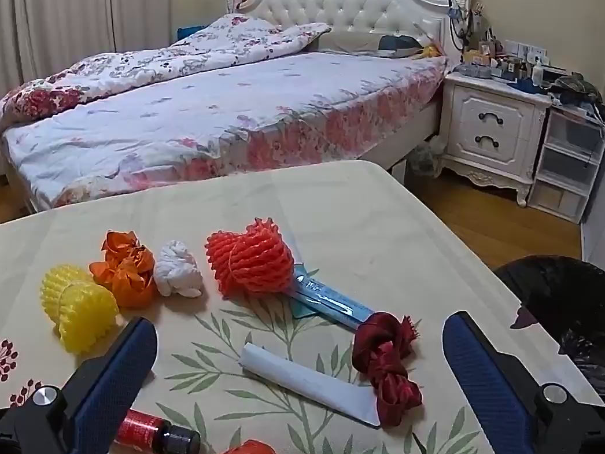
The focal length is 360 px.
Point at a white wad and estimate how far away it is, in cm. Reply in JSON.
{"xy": [179, 270], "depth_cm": 25.0}
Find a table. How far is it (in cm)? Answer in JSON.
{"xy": [381, 209], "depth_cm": 36.7}
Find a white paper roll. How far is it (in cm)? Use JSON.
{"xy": [312, 383], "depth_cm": 19.4}
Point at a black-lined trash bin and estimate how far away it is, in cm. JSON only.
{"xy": [589, 313], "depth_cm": 35.8}
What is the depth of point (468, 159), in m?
1.61
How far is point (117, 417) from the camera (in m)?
0.07
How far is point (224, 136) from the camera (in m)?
0.65
